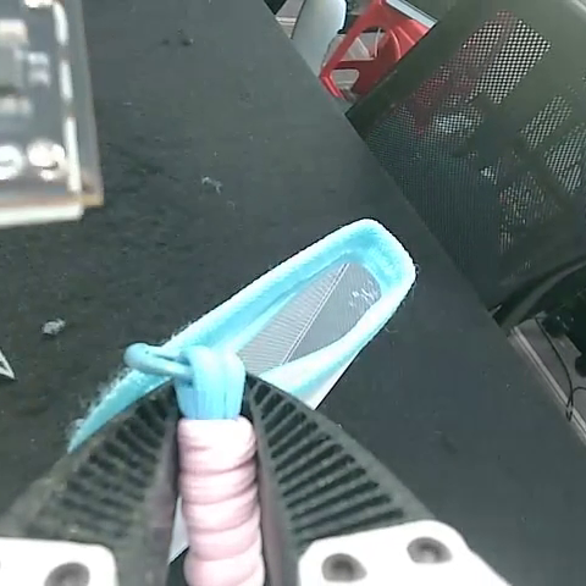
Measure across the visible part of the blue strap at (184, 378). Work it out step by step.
Physical span ≈ 1.3 cm
Endpoints: (183, 413), (185, 350)
Apparent span = √((185 - 183)² + (413 - 350)²) = 63 px
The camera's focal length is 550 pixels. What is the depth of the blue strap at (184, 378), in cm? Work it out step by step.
Depth = focal length × physical span / apparent span = 550 × 1.3 / 63 = 11.3 cm
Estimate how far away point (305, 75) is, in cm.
58.4
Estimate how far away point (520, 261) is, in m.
0.65
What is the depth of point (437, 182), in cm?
64.6
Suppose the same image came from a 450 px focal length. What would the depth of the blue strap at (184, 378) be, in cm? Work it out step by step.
Depth = focal length × physical span / apparent span = 450 × 1.3 / 63 = 9.3 cm
